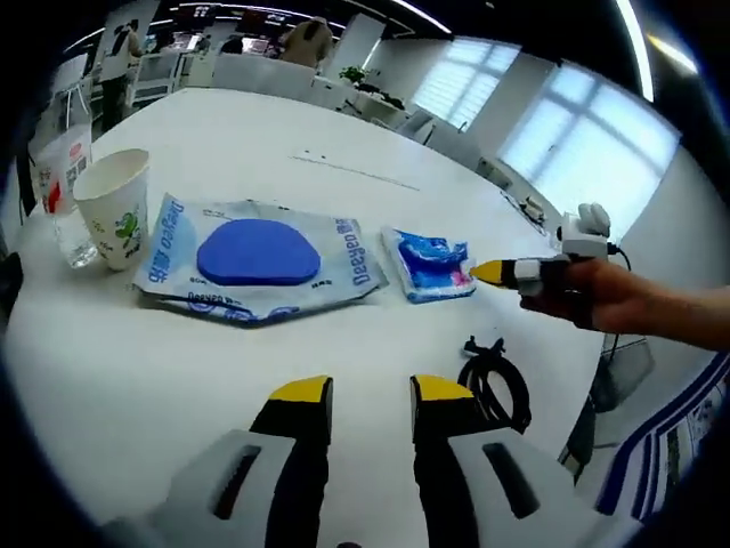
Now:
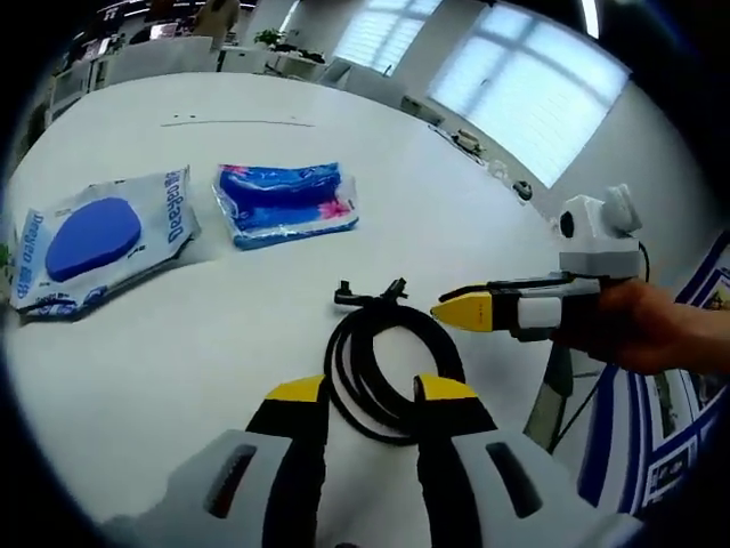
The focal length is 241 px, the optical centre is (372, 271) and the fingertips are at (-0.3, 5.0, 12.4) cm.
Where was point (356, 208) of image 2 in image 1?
[474, 279]
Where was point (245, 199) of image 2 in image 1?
[411, 263]
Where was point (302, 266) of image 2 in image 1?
[447, 321]
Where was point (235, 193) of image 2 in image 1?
[406, 258]
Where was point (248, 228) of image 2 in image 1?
[416, 287]
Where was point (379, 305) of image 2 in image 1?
[489, 354]
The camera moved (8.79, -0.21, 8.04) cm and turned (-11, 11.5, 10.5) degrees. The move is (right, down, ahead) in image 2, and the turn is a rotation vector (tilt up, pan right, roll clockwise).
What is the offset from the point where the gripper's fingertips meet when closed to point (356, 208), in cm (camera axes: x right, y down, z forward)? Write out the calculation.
Match in image 1: (474, 279)
Lens distortion: too large to triangulate
Depth by eye: about 24.8 cm
Right of the camera: about -1.7 cm
Down from the camera: about -6.7 cm
From the fingertips = (right, down, depth) - fingertips = (-1.7, -6.7, 24.8) - (-0.3, 5.0, 12.4) = (-1.4, -11.7, 12.4) cm
Between the fingers? no
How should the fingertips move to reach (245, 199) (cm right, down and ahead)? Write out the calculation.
Match in image 1: (411, 263)
Lens distortion: too large to triangulate
Depth by eye: about 17.4 cm
Right of the camera: about -10.5 cm
Down from the camera: about -6.0 cm
From the fingertips = (right, down, depth) - fingertips = (-10.5, -6.0, 17.4) - (-0.3, 5.0, 12.4) = (-10.2, -11.0, 5.0) cm
Between the fingers? no
